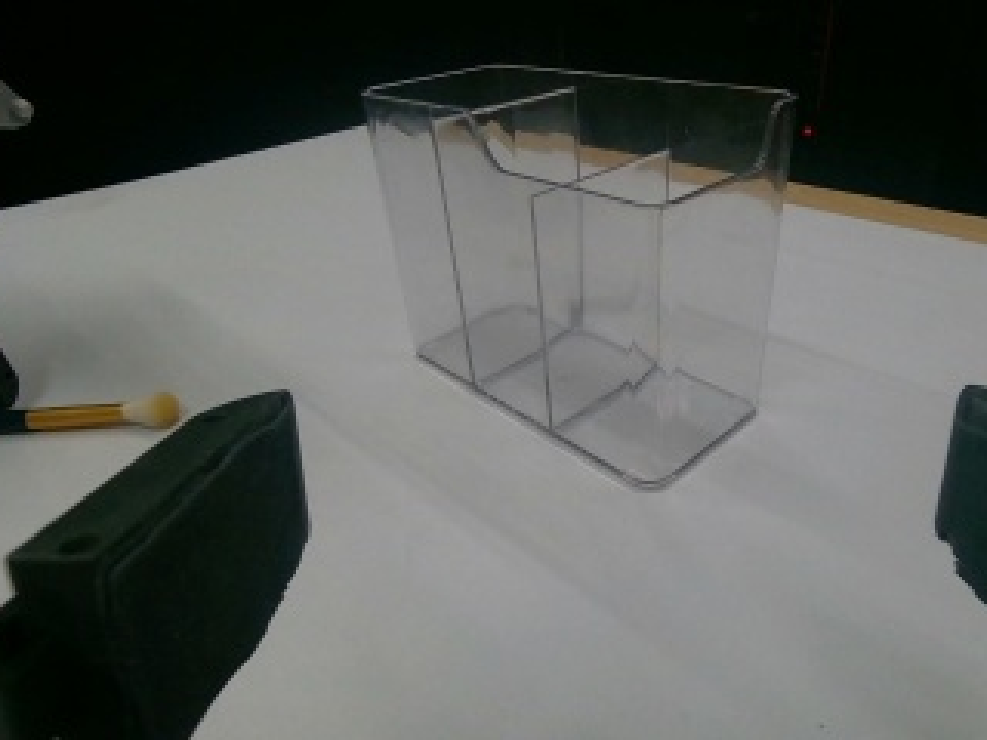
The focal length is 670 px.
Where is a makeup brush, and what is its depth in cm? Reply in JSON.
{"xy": [146, 411], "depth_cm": 23.5}
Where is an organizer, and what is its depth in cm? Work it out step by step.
Position in the image: (553, 158)
Edge pixels: (548, 433), (582, 71)
Span in the image = √((582 − 548)² + (433 − 71)²) = 364 px
Actual span ≈ 12.2 cm
Distance from the camera = focal length × actual span / span in the image = 670 × 12.2 / 364 = 22.5 cm
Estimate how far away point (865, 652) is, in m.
0.149
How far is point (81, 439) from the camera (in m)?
0.237
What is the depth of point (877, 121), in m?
1.662
